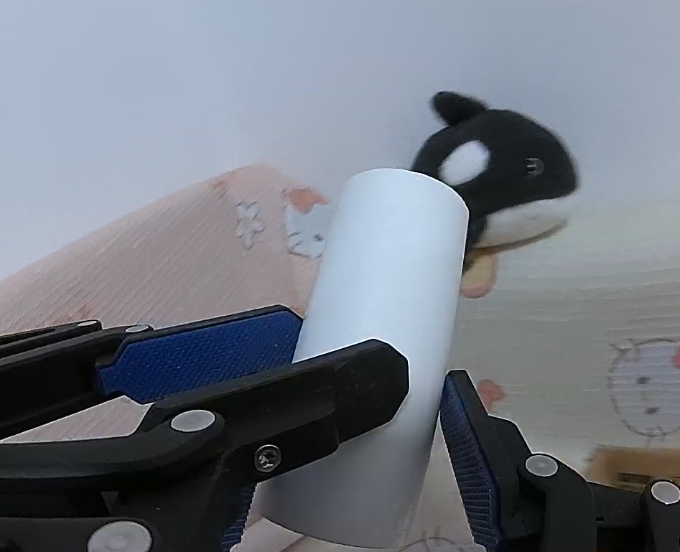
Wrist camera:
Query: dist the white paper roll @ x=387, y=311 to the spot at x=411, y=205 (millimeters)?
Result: ~29 mm
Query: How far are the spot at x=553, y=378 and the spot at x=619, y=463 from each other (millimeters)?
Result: Just about 195 mm.
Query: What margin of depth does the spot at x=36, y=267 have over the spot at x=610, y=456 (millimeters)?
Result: By about 199 mm.
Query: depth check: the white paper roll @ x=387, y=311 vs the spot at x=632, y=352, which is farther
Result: The spot at x=632, y=352 is further away.
